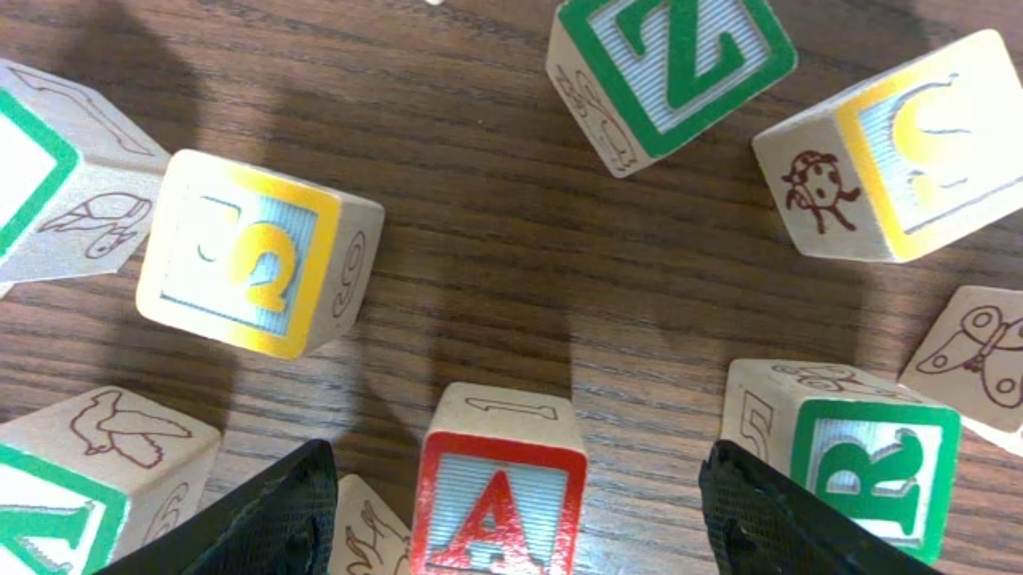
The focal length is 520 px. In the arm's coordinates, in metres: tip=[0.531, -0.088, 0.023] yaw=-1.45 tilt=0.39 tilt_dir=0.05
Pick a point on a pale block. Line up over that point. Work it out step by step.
Pale block: pixel (892, 170)
Spot straight below the gripper: (510, 471)
Offset right in the image ≈ 0.063 m
Offset up in the image ≈ 0.055 m
Image right, in the arm's axes = (cos(yaw), sin(yaw)) = (cos(-1.45), sin(-1.45)) = (0.121, -0.993)
Image up, in the arm's axes = (-sin(yaw), cos(yaw)) = (0.993, 0.121)
Move = offset right × image right + offset up × image up = 0.063 × (0.121, -0.993) + 0.055 × (0.993, 0.121) = (0.062, -0.056) m
Goal = tip + move = (0.531, -0.088) + (0.062, -0.056) = (0.593, -0.144) m
Length of the move = √(0.062² + (-0.056)²) = 0.084 m
Lined up already (within 0.02 m)? 0.084 ≥ 0.02, so no
